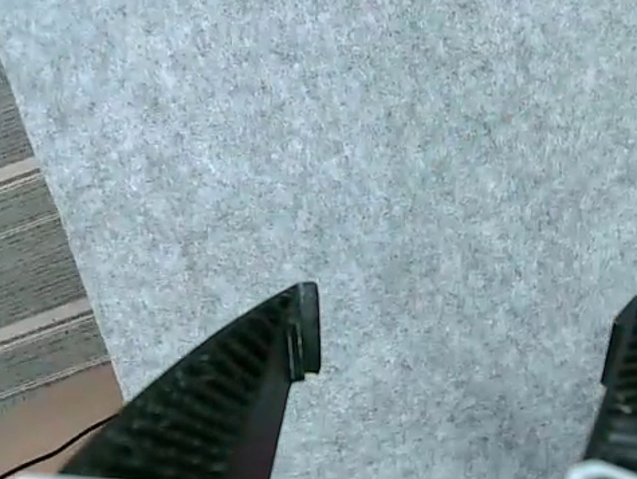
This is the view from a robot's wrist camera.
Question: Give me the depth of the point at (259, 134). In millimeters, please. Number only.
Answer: 241

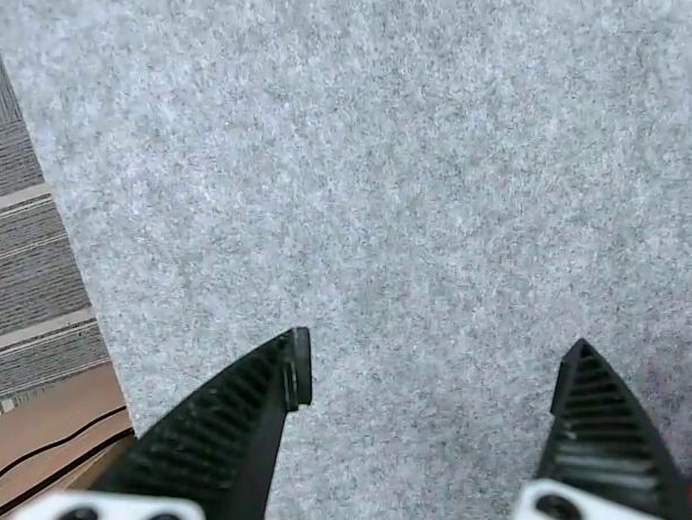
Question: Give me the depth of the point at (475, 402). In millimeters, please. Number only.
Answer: 230

